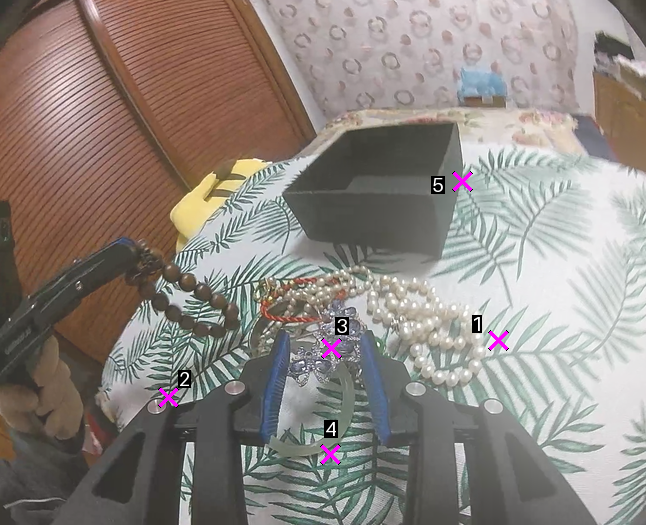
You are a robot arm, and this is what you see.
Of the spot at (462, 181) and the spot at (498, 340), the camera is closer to the spot at (498, 340).
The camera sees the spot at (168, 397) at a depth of 19 centimeters.
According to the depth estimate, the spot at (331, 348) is 14 centimeters from the camera.
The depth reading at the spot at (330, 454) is 12 centimeters.
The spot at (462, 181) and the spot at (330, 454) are 26 centimeters apart.
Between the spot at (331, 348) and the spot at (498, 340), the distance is 10 centimeters.
